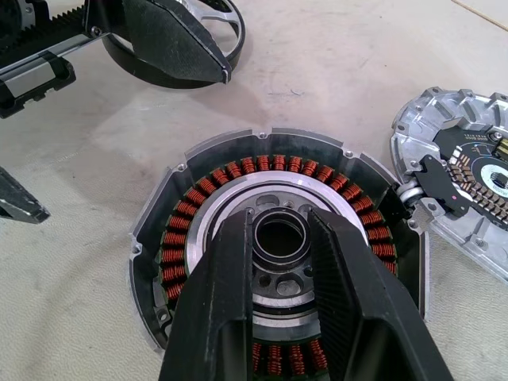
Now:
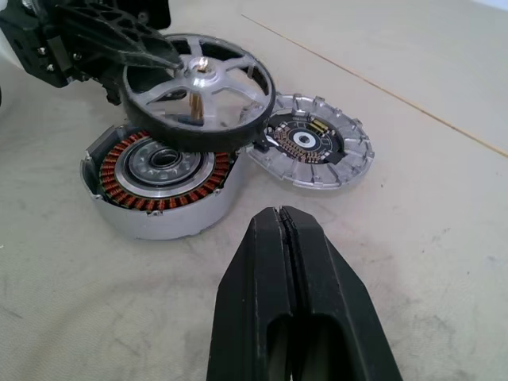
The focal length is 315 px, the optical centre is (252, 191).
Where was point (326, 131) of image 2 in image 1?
out of view
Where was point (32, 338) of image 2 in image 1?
out of view
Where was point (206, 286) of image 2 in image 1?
out of view
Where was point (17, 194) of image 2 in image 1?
[35, 257]
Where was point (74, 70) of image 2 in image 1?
moved
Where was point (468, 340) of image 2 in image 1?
out of view
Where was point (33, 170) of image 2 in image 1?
[60, 210]
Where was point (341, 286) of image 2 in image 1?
on the gripper
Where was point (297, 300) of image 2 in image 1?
on the gripper
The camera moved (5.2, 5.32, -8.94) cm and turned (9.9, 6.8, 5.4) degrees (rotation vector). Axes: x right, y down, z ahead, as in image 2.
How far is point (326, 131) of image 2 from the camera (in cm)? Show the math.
Match in image 1: out of view, so can't triangulate
Depth ≈ 22.5 cm
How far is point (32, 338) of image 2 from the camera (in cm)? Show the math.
Match in image 1: out of view, so can't triangulate
Depth ≈ 14.1 cm
